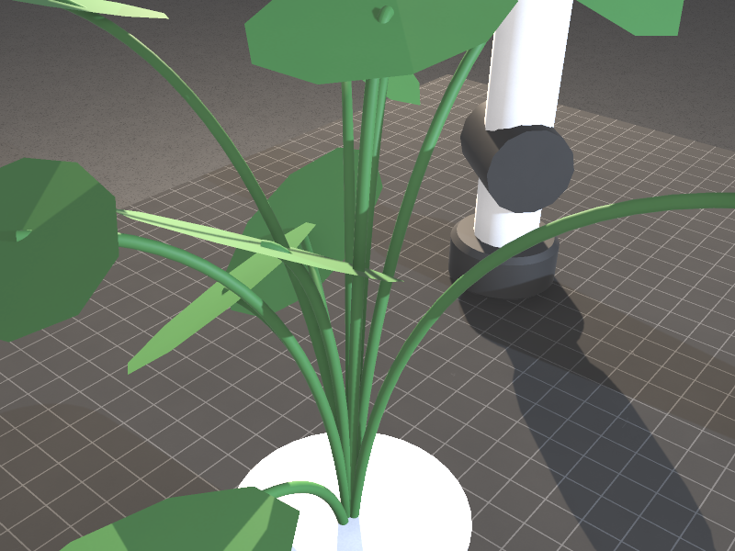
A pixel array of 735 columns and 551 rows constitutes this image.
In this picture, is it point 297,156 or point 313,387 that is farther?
point 297,156

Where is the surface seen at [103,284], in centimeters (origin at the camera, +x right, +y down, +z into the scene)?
(-18.7, 0.6, 60.3)

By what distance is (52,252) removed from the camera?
8.65 inches

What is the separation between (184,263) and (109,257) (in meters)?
0.04

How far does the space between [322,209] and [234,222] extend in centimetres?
32.3

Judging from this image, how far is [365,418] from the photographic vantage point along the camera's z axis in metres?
0.30

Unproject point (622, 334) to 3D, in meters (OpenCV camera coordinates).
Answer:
(0.169, 0.039, 0.564)

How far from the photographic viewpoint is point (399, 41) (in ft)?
0.77

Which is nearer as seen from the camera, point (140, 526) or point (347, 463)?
point (140, 526)

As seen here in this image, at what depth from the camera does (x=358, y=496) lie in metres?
0.31

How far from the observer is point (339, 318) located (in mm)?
574

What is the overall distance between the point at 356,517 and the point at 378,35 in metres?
0.18

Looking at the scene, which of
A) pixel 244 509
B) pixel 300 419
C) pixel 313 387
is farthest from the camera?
pixel 300 419

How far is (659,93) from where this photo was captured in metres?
3.39

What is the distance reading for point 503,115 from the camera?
543 mm

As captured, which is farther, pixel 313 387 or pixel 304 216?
pixel 304 216

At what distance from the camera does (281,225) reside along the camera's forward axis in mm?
381

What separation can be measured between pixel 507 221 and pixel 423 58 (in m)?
0.36

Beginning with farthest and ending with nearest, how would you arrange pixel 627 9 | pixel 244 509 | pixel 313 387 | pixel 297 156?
pixel 297 156
pixel 627 9
pixel 313 387
pixel 244 509

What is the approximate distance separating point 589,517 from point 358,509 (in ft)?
0.54

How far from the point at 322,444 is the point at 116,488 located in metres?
0.15

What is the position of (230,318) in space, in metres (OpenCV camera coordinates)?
(-0.092, 0.029, 0.571)

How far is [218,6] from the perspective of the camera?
14.344 ft
